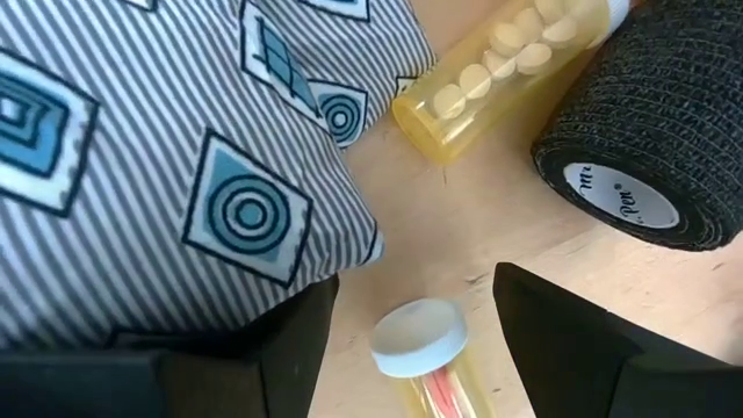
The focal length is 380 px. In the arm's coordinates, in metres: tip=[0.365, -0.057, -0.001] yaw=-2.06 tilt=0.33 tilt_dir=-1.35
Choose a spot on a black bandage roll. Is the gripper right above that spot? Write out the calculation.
Black bandage roll: pixel (646, 128)
Where the gripper would land: (400, 270)
Gap right in the image ≈ 0.047 m
Gap up in the image ≈ 0.041 m
Image right, in the arm's axes = (cos(yaw), sin(yaw)) = (cos(-2.06), sin(-2.06)) = (-0.470, -0.883)
Image up, in the arm's axes = (-sin(yaw), cos(yaw)) = (0.883, -0.470)
Move = gap right × image right + gap up × image up = 0.047 × (-0.470, -0.883) + 0.041 × (0.883, -0.470) = (0.014, -0.061) m
New position = tip + move = (0.365, -0.057) + (0.014, -0.061) = (0.379, -0.118) m
Distance to move = √(0.014² + (-0.061)²) = 0.063 m
Lined up (within 0.02 m)? 0.063 ≥ 0.02, so no
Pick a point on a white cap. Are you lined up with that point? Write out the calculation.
White cap: pixel (418, 355)
Where the gripper would land: (400, 270)
Gap right in the image ≈ 0.000 m
Gap up in the image ≈ -0.021 m
Image right, in the arm's axes = (cos(yaw), sin(yaw)) = (cos(-2.06), sin(-2.06)) = (-0.470, -0.883)
Image up, in the arm's axes = (-sin(yaw), cos(yaw)) = (0.883, -0.470)
Move = gap right × image right + gap up × image up = 0.000 × (-0.470, -0.883) + (-0.021) × (0.883, -0.470) = (-0.019, 0.010) m
New position = tip + move = (0.365, -0.057) + (-0.019, 0.010) = (0.346, -0.047) m
Distance to move = √((-0.019)² + 0.010²) = 0.021 m
Lined up (within 0.02 m)? 0.021 ≥ 0.02, so no
